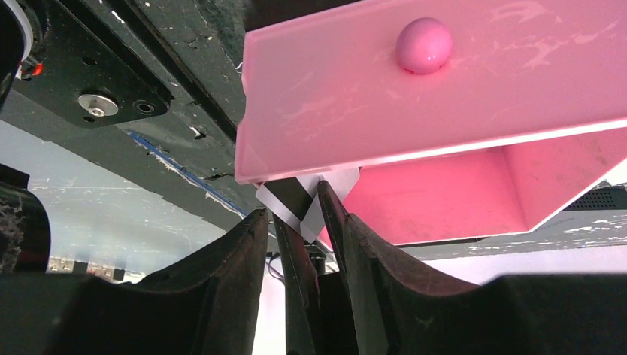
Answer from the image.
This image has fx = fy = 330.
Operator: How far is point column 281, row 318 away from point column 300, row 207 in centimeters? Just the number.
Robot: 78
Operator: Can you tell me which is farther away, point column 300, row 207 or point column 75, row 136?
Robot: point column 75, row 136
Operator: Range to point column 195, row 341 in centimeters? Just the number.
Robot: 6
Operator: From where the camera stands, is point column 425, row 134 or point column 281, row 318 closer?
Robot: point column 425, row 134
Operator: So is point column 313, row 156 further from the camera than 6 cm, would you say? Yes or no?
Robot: Yes.
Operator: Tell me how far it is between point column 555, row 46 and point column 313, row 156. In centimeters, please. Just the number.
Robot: 8
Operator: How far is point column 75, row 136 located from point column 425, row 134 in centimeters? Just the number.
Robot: 24
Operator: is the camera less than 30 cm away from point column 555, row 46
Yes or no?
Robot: Yes.
